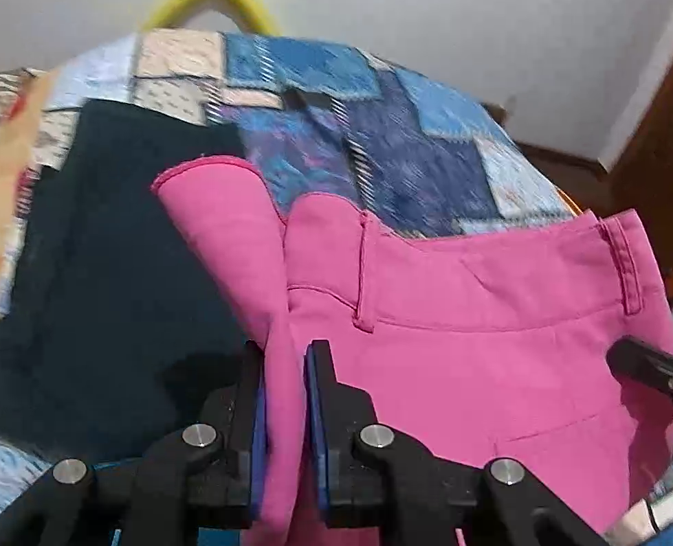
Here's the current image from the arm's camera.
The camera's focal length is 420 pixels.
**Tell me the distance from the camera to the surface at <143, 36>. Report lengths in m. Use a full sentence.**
As far as I can tell, the surface at <143, 36> is 0.55 m from the camera.

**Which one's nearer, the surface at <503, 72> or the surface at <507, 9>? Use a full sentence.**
Looking at the surface at <503, 72> and the surface at <507, 9>, the camera sits closer to the surface at <507, 9>.

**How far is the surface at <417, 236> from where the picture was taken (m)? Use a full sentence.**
The estimated depth of the surface at <417, 236> from the camera is 0.49 m.

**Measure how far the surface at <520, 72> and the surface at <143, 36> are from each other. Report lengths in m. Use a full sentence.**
The estimated distance from the surface at <143, 36> to the surface at <520, 72> is 1.56 m.

